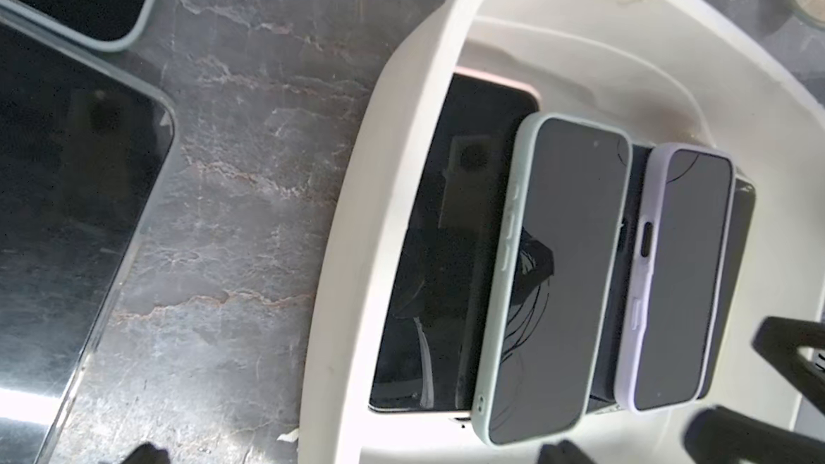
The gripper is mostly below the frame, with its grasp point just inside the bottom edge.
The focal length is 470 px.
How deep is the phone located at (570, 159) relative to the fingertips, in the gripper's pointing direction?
~5.4 in
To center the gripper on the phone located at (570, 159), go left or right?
right
